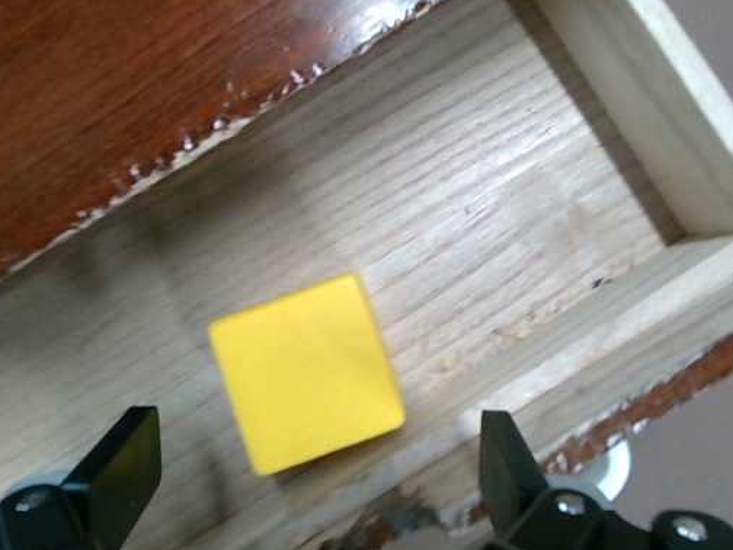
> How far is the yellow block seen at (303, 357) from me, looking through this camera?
17.1 cm
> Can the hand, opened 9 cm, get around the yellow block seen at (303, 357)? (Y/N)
Y
